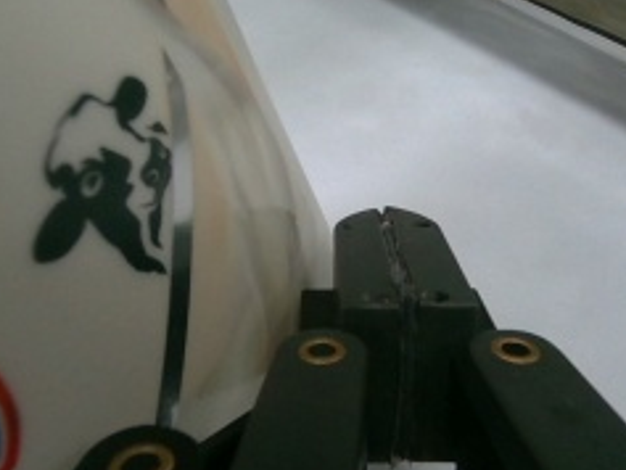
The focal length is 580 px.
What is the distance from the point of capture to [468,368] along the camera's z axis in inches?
2.71

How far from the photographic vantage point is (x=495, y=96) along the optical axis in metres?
0.158

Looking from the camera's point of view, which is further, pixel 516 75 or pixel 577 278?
pixel 516 75

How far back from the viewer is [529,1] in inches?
6.58

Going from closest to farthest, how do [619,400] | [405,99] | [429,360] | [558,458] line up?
[558,458], [429,360], [619,400], [405,99]

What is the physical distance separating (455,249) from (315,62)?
0.266 feet

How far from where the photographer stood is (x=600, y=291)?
0.123 metres

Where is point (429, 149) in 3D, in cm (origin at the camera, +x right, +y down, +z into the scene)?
(3.2, -2.3, 15.4)

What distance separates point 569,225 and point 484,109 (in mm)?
42

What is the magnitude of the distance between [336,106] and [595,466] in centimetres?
13.4

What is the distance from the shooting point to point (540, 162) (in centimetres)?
14.3

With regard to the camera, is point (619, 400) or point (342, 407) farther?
point (619, 400)

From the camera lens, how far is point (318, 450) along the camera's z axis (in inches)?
2.21

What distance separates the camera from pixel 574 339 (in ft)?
0.393

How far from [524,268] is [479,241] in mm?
12

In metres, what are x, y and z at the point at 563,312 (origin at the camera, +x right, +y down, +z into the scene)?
(0.055, 0.017, 0.123)

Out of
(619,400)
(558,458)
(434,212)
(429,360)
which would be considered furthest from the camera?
(434,212)

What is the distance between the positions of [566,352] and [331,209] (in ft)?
0.217

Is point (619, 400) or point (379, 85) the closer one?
point (619, 400)

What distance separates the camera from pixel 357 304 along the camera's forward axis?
3.06 inches

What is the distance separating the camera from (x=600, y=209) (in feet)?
0.436

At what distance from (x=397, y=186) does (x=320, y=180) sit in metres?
0.021

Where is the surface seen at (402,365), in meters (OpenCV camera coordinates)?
(0.012, 0.018, 0.078)
